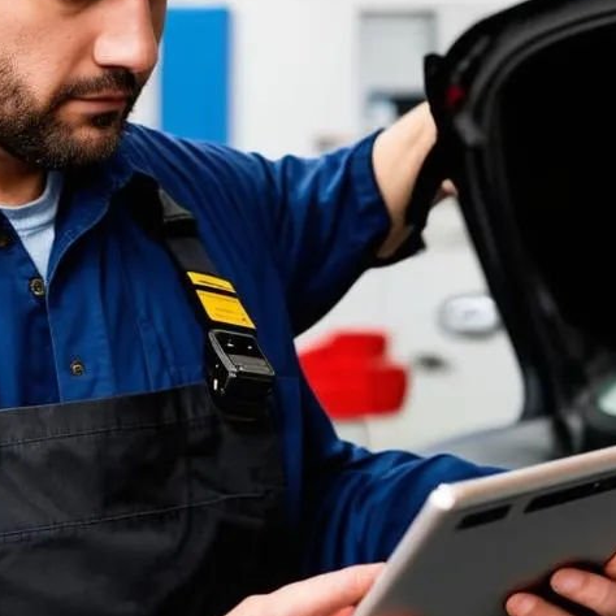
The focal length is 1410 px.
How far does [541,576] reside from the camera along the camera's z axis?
1.20m

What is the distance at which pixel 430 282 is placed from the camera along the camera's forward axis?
9384 mm

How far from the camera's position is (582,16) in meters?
1.78

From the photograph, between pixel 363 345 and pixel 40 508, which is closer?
pixel 40 508

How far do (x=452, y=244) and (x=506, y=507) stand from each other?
8.48m

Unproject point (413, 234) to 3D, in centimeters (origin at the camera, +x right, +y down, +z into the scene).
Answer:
(14, -10, 196)

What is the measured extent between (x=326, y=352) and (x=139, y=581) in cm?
417

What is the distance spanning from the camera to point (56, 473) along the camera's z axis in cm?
124

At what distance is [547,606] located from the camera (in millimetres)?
1209

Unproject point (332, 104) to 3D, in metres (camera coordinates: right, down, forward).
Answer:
(0.16, -1.36, 9.47)

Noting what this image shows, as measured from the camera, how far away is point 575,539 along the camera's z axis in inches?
46.0

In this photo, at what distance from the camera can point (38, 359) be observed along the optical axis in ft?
4.25

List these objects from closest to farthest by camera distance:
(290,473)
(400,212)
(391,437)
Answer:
1. (290,473)
2. (400,212)
3. (391,437)

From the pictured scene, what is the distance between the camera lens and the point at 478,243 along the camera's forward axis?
2229mm

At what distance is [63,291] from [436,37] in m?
8.60

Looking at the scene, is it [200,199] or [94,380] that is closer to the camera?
[94,380]

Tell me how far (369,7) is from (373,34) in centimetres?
20

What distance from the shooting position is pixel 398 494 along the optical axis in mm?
1590

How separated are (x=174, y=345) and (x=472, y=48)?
30.0 inches

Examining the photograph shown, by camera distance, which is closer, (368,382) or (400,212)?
(400,212)

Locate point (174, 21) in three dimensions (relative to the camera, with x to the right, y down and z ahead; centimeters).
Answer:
(-86, -185, 906)

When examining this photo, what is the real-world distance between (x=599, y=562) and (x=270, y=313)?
1.58ft

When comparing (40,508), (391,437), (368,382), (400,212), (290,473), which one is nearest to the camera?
(40,508)
